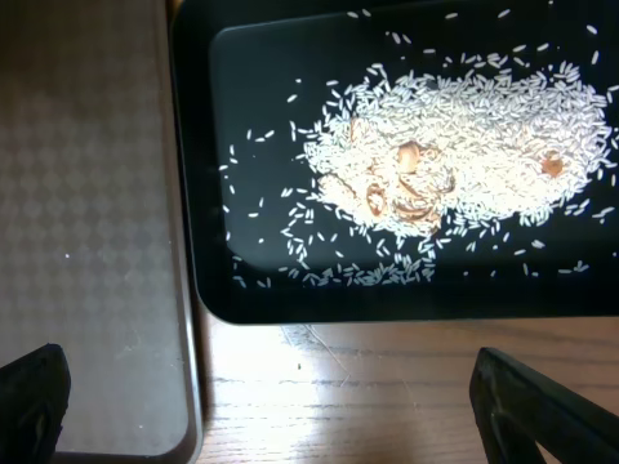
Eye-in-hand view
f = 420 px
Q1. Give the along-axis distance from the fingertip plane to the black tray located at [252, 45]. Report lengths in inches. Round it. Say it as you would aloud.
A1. eight inches

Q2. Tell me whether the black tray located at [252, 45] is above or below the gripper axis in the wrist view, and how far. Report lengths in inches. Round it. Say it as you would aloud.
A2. up by three inches

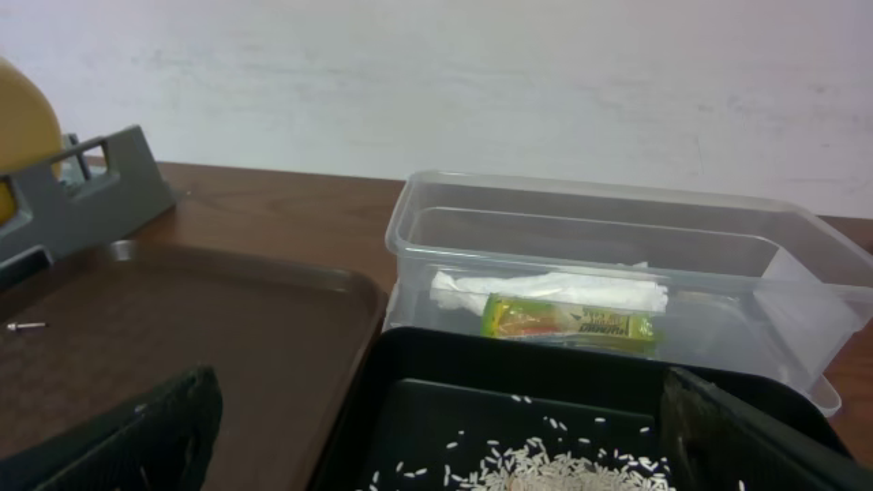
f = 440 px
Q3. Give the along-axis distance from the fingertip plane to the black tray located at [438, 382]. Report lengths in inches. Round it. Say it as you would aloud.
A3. seven inches

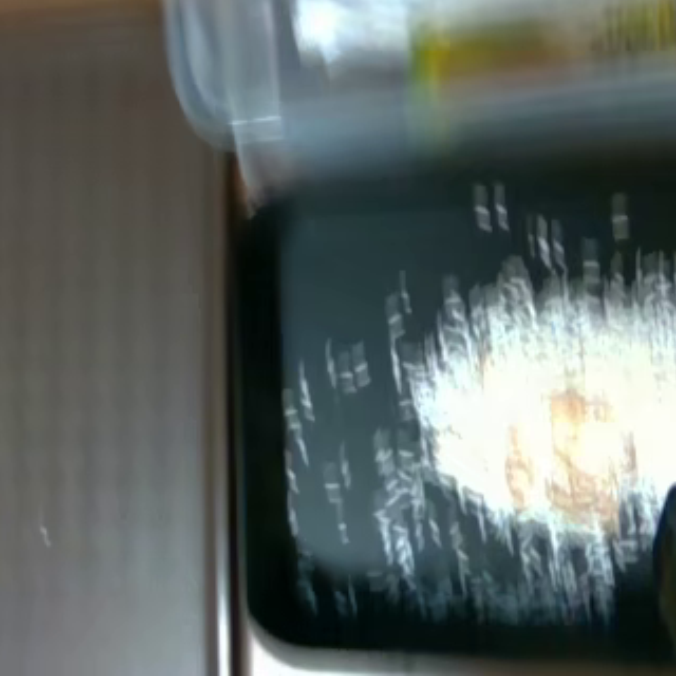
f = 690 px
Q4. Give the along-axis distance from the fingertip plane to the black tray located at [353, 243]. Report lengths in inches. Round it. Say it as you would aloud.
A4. eight inches

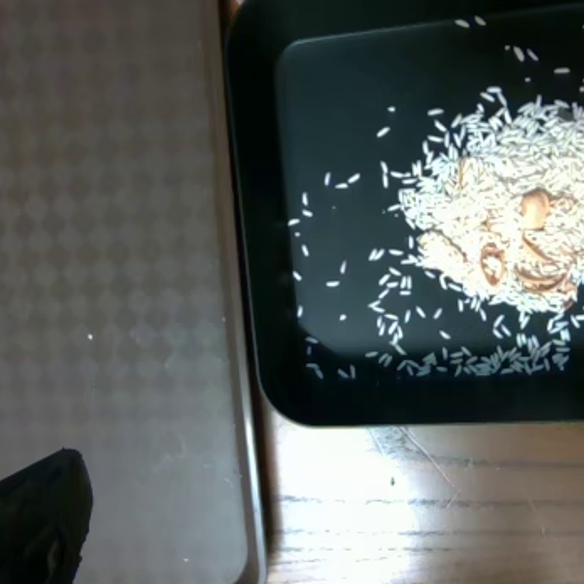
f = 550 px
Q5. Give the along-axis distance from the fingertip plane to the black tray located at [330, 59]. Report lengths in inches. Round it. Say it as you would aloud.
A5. eight inches

